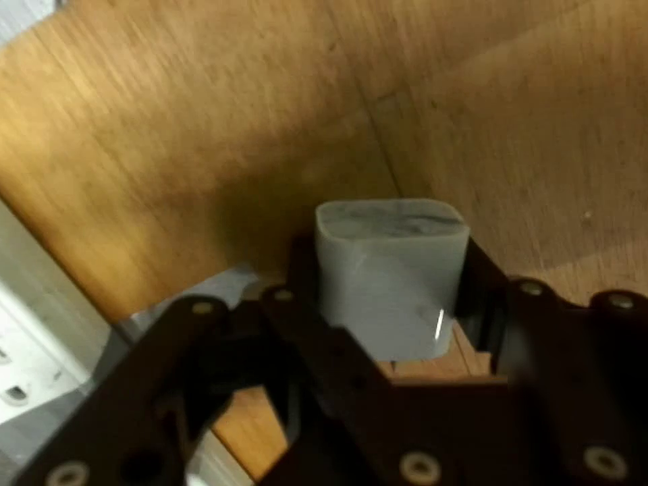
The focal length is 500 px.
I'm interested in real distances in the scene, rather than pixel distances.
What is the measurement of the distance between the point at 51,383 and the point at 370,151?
118mm

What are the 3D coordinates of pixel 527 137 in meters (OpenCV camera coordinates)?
(0.061, -0.032, 0.152)

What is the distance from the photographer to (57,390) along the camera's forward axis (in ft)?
0.476

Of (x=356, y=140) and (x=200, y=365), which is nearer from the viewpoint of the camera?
(x=200, y=365)

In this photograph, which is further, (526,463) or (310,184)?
(310,184)

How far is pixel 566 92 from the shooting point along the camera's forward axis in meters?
0.147

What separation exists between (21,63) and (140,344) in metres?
0.084

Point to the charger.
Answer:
[389, 291]

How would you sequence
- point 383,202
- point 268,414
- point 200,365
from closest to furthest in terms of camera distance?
point 200,365 < point 383,202 < point 268,414

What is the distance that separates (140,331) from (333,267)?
0.264ft

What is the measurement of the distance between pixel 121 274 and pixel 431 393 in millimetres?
112

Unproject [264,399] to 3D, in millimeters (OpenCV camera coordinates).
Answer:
(-23, 61, 192)

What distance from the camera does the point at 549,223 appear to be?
168 mm

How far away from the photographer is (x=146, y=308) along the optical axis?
0.549 ft

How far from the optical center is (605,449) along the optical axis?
7.0 centimetres

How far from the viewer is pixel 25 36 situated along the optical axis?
0.124 m

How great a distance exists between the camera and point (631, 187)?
16.4 centimetres

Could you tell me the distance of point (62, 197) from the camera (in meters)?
0.146
